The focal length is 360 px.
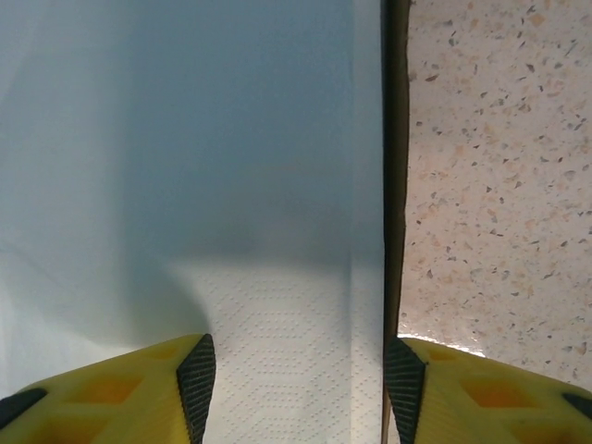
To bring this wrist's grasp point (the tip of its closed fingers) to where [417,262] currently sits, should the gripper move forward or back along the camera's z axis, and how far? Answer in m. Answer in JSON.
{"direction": "forward", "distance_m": 0.051}

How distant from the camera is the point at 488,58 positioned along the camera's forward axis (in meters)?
0.12

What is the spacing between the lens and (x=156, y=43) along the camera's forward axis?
12.2 cm

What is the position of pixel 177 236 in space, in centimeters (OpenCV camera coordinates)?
(-4.5, 0.6, 13.5)

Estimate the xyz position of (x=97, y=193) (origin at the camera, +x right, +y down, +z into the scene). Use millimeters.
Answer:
(-78, -11, 140)

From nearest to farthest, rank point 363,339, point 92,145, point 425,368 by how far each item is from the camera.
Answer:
point 425,368 → point 363,339 → point 92,145

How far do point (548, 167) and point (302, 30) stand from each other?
98mm

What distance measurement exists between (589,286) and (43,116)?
0.22 meters

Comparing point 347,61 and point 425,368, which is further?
point 347,61

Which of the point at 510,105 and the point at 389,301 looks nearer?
the point at 510,105

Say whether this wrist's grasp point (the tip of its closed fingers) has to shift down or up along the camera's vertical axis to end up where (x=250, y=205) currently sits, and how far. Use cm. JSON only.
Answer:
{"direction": "up", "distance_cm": 4.0}

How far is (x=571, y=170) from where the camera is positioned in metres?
0.13

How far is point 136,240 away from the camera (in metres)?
0.14

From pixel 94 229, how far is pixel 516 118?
6.40 inches

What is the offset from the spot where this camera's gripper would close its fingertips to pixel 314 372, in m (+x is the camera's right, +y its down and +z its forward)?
(0.004, 0.006, 0.002)

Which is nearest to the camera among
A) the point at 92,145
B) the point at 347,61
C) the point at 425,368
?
the point at 425,368

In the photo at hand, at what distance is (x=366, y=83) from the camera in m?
0.12

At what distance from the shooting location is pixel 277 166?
0.405ft

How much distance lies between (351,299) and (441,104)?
78 mm

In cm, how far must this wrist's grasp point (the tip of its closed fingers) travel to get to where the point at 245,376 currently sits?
1.8

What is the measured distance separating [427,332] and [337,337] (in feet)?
0.26

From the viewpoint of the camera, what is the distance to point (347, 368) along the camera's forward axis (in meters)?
0.09

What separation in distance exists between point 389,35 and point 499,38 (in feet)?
0.12

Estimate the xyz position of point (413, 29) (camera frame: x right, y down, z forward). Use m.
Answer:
(0.038, -0.063, 0.116)

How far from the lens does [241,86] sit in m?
0.12

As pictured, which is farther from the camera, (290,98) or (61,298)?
(61,298)

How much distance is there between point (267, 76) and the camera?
0.12 meters
